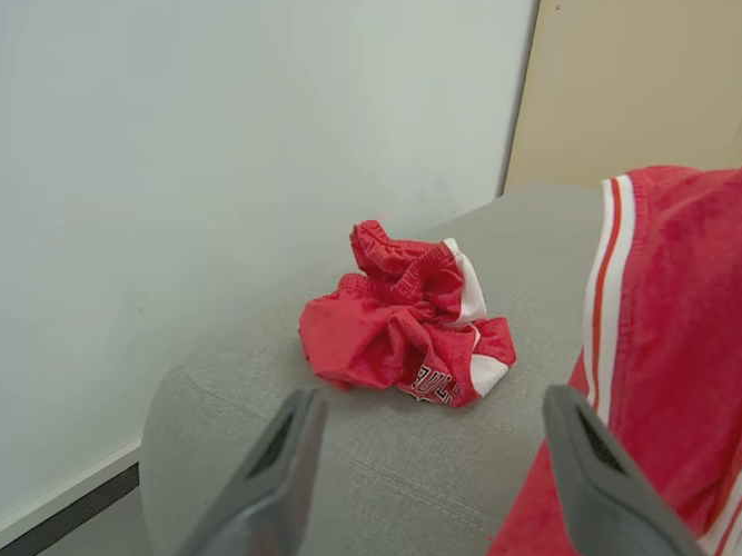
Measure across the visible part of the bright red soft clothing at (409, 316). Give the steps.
True span ≈ 15.4 cm
Edge pixels: (325, 296), (511, 341)
Span in pixels = √((511 − 325)² + (341 − 296)²) = 191 px
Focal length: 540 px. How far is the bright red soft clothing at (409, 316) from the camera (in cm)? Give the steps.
Depth = focal length × true span / span in pixels = 540 × 15.4 / 191 = 43.5 cm
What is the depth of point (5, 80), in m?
0.461
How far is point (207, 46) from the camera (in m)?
0.624
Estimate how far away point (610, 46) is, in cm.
128.3
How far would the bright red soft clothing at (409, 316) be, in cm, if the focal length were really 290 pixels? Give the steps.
Depth = focal length × true span / span in pixels = 290 × 15.4 / 191 = 23.4 cm
